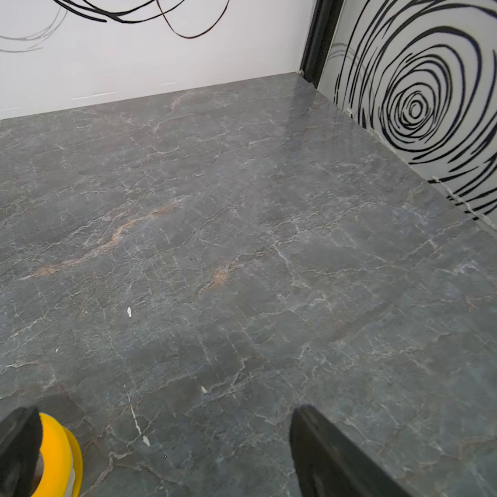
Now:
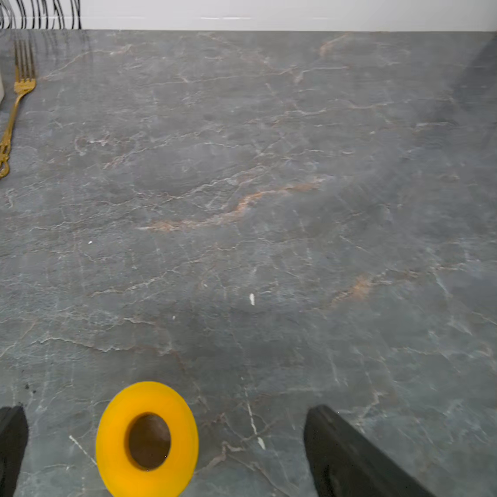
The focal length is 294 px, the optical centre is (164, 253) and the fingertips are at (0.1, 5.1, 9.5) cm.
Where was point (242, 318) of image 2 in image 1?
[121, 331]
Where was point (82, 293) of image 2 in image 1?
out of view
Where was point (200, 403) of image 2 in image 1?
[85, 423]
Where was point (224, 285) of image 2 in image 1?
[103, 307]
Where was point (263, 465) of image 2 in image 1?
[149, 461]
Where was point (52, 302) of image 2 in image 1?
out of view
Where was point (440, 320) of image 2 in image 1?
[284, 283]
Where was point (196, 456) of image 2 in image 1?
[80, 479]
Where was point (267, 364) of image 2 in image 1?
[146, 365]
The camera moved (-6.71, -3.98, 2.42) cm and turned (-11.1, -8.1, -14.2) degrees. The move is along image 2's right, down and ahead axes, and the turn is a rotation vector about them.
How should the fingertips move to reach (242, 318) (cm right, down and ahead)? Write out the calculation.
Match in image 1: (121, 331)
Lens distortion: small
Corrected for the turn = (121, 331) rotated by (11.1, 8.1, 14.2) degrees = (153, 265)
Shift in x = 153 - 242 = -89 px
Pixels from centre = 153 - 164 = -11 px
Depth = (focal length * move right - pixels from centre * move ahead) / shift = (294 * (-6.71) - (-11) * 2.42) / (-89) = (-1972.74 - (-26.62)) / (-89) = -1946.12 / (-89) = 21.9 cm
Right of the camera ≈ 5.8 cm
Down from the camera ≈ 4.5 cm
Offset = (right, down, depth) - fingertips = (5.8, 4.5, 21.9) - (0.1, 5.1, 9.5) = (5.7, -0.6, 12.4) cm
Between the fingers? no
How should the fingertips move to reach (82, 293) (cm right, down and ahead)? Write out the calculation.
Match in image 1: out of view, so can't triangulate
Depth by eye ≈ 23.8 cm
Right of the camera ≈ -6.6 cm
Down from the camera ≈ 3.0 cm
Offset = (right, down, depth) - fingertips = (-6.6, 3.0, 23.8) - (0.1, 5.1, 9.5) = (-6.7, -2.1, 14.3) cm
Between the fingers? no
